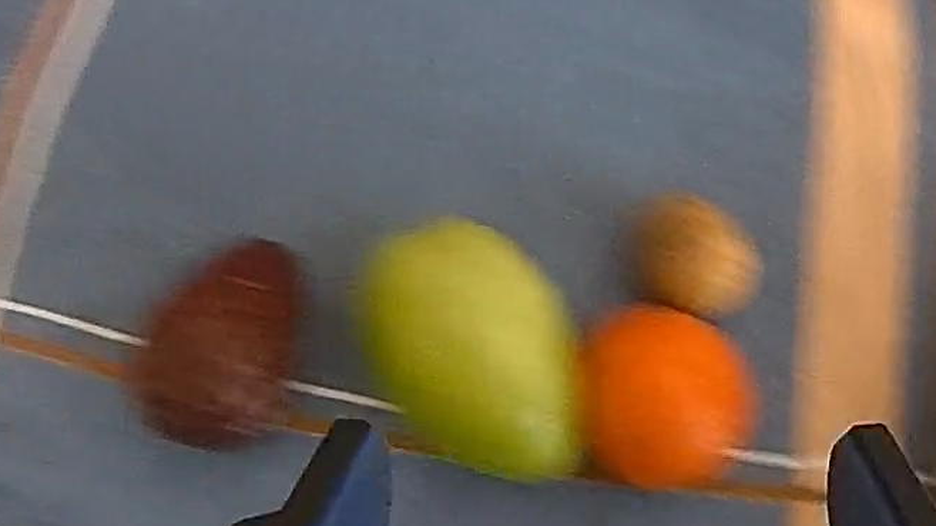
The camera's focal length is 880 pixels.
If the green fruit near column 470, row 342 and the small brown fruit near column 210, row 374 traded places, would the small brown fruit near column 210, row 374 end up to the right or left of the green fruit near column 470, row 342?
right
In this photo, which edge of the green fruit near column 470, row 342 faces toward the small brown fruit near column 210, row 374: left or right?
left
